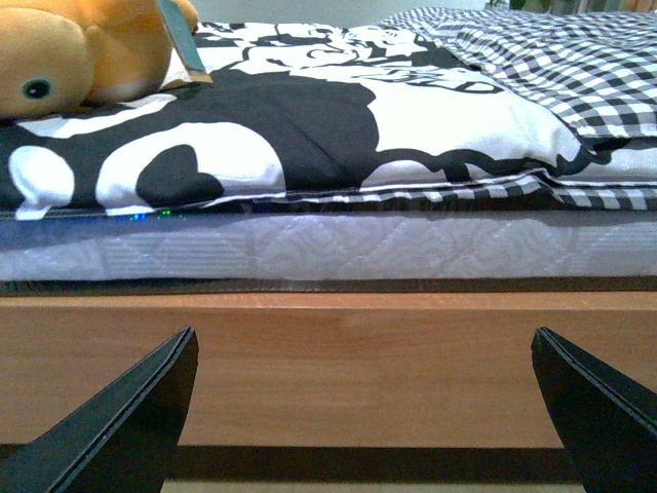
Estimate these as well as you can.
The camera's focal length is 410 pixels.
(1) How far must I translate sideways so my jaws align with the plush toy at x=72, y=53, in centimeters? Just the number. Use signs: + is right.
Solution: -18.5
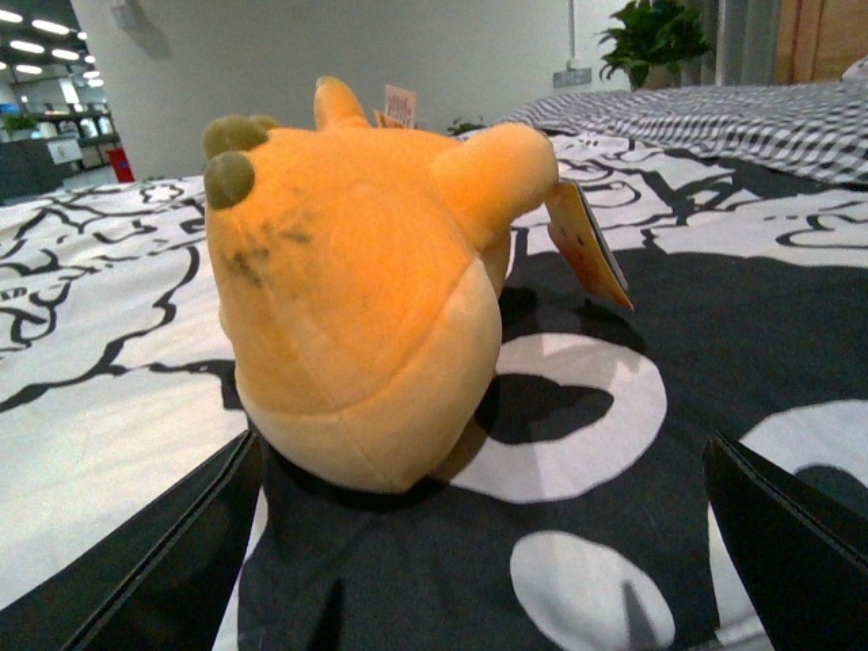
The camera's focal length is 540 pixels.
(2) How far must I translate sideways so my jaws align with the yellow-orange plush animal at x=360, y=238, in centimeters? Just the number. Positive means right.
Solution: -3.0
